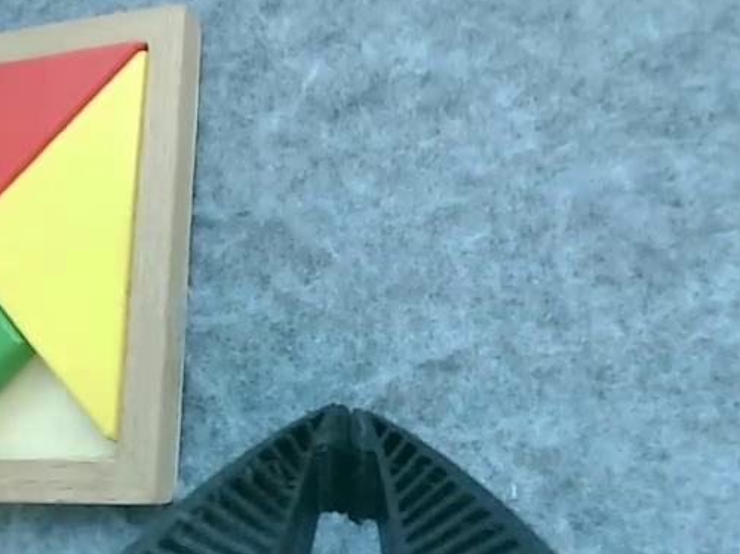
Estimate depth: pixel (110, 175). In m, please. ~0.162 m
Estimate depth: pixel (464, 283). In m, please. ~0.144 m
Say the depth of pixel (607, 24). In m, please. ~0.150 m
Find the distance between pixel (97, 298) and the camera. In m, please. ~0.155 m
Is the separation between pixel (515, 243) and the camera under 0.08 m? No
What's the camera depth reading for pixel (76, 431) (m)? ~0.155 m
For the log: distance between pixel (110, 175) and pixel (464, 283) (m)? ~0.088 m
